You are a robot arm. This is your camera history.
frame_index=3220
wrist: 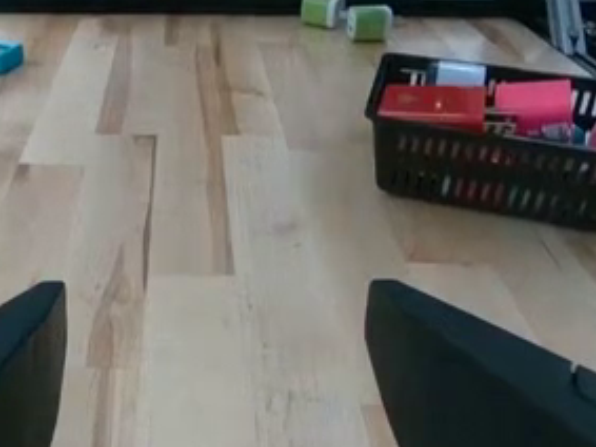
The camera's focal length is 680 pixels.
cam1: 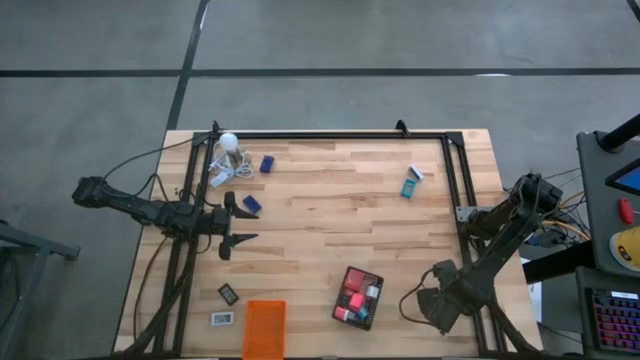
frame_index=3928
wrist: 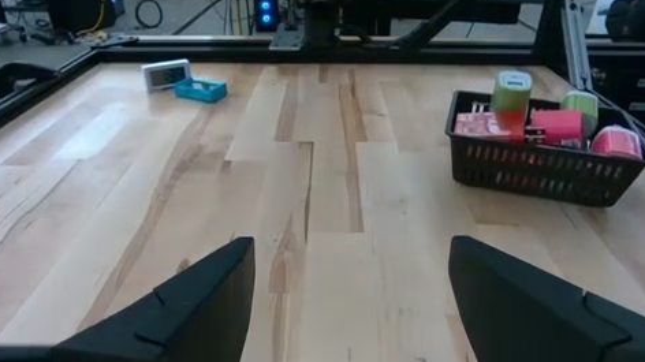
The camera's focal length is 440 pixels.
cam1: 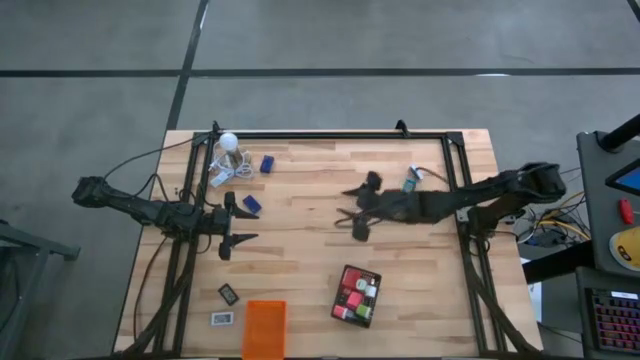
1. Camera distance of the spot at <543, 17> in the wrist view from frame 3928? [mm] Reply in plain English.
Looks like 692 mm.
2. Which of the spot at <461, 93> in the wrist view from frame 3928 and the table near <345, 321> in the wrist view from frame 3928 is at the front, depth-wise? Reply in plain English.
The table near <345, 321> in the wrist view from frame 3928 is in front.
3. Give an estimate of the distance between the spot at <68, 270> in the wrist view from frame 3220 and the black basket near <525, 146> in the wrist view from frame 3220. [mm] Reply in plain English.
234 mm or so.
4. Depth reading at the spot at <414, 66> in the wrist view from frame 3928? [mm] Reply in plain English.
Its depth is about 713 mm.
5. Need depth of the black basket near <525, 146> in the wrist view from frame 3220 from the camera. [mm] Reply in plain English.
It's 366 mm away.
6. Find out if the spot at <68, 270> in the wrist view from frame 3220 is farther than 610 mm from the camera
no
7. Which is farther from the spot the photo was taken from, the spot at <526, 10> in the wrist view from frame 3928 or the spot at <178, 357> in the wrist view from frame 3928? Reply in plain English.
The spot at <526, 10> in the wrist view from frame 3928 is the farther one.
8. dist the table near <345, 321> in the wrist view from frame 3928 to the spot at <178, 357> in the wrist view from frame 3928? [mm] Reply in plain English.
About 208 mm.
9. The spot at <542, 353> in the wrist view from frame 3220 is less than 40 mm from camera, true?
no
